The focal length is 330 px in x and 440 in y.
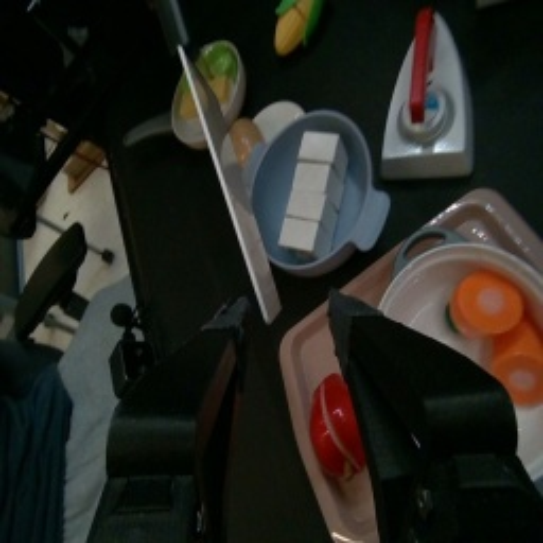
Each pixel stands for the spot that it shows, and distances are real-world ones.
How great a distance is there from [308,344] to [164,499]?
26.0 cm

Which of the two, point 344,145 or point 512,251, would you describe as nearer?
point 512,251

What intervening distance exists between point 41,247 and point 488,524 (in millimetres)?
2231

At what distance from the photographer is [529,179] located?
0.262m

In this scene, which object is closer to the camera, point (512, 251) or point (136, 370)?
point (512, 251)

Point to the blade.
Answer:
(228, 191)

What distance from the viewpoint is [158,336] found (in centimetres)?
41.3

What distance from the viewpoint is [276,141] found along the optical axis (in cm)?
32.0

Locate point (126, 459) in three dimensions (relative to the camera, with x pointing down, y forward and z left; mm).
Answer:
(30, 70, 31)

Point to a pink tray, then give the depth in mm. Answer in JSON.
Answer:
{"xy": [312, 357], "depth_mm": 317}

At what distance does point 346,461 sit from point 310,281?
0.132 meters

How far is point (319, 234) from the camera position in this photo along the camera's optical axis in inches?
11.54

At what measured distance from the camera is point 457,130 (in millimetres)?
268

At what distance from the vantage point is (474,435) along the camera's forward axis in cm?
7.1

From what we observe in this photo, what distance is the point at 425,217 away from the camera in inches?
11.50

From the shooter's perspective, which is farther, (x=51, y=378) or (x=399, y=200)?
(x=51, y=378)

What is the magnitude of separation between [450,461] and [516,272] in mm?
199

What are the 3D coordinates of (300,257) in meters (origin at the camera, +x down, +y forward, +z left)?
(-0.009, 0.313, -0.025)

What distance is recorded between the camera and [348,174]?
0.321 m
